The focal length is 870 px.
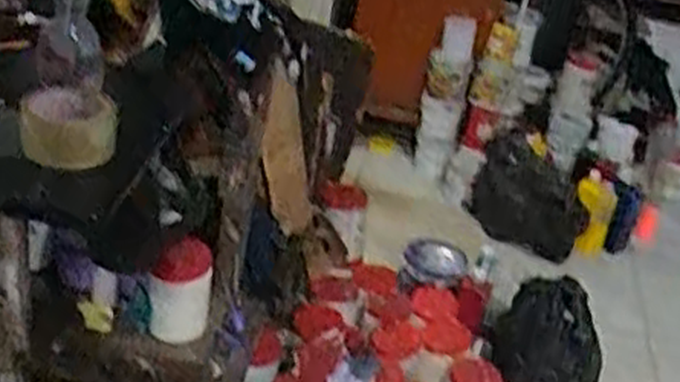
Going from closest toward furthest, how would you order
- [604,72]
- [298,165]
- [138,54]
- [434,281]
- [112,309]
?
[138,54] < [112,309] < [298,165] < [434,281] < [604,72]

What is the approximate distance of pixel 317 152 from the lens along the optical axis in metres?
1.81

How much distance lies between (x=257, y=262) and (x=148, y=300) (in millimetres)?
331

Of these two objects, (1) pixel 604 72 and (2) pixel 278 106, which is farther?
(1) pixel 604 72

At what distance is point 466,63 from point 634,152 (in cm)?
63.3

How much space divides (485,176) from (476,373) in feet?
2.71

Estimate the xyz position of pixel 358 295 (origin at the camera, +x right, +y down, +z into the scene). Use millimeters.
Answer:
(38, 219, 1826)

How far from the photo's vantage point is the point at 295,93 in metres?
1.62

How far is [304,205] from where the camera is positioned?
1.76 metres

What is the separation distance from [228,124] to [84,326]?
0.45 metres

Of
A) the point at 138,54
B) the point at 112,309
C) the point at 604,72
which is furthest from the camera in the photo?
the point at 604,72

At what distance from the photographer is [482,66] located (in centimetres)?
239.4

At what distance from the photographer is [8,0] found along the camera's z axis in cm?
121.7

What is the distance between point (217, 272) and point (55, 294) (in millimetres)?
279

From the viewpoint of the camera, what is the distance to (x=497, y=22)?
89.33 inches

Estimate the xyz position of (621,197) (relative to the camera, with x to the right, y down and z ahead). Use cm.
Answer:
(75.4, 1.8, 233.4)

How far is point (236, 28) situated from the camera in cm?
128.9

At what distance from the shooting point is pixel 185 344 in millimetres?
1489

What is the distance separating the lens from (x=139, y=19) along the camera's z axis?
4.243ft

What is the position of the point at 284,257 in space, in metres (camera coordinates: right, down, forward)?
(-0.111, 0.134, 1.757)

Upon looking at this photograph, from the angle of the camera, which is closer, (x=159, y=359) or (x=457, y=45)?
(x=159, y=359)

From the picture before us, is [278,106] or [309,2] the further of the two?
[309,2]

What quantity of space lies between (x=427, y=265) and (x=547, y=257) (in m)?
0.44
